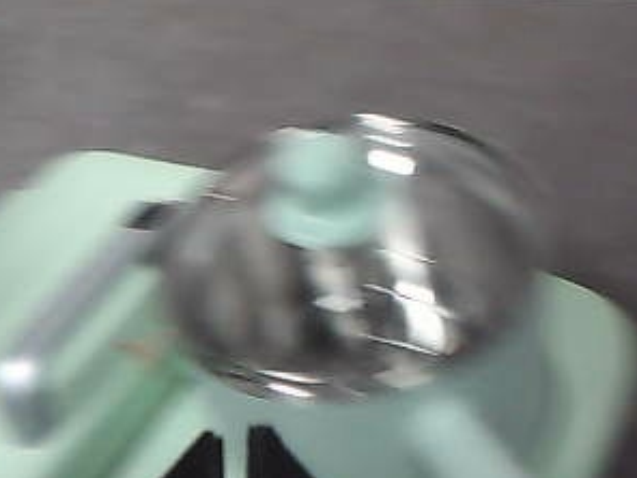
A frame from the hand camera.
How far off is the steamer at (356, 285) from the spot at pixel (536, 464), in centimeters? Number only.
10.0
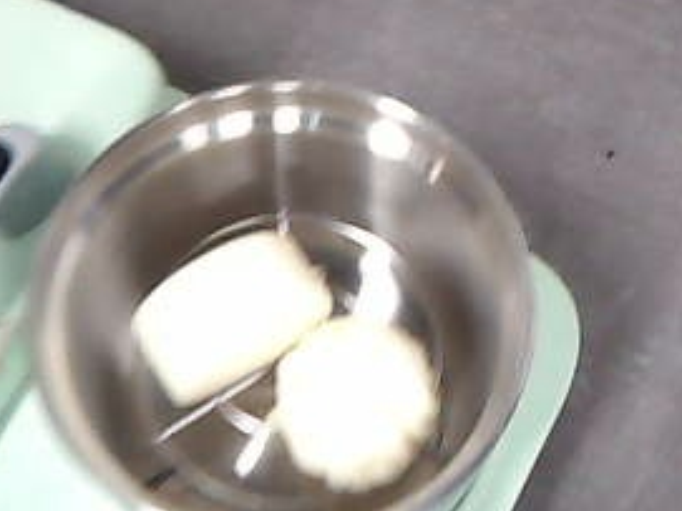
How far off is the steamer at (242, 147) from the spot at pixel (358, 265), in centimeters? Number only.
5.6
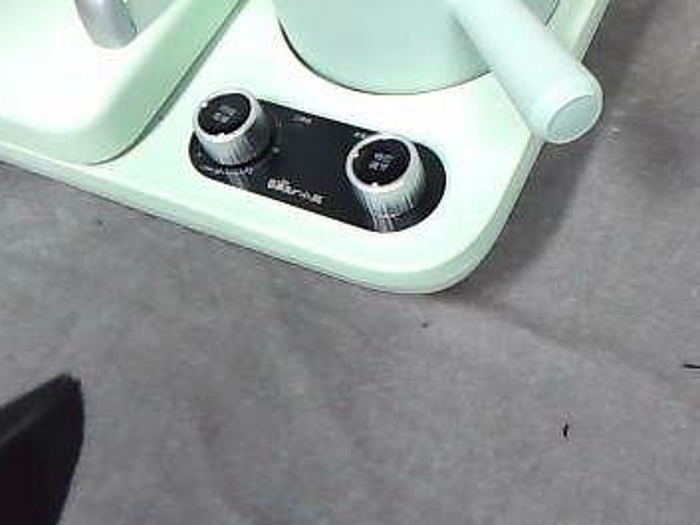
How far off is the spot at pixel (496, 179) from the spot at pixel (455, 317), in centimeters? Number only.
7.3
